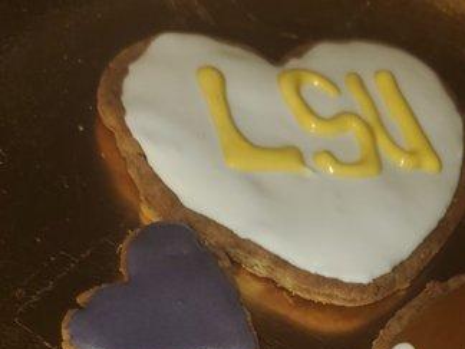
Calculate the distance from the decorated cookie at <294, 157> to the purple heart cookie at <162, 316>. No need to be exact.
about 6 centimetres
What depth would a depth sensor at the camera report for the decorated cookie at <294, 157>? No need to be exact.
about 41 centimetres
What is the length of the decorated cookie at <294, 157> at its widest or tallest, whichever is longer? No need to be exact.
about 9 centimetres
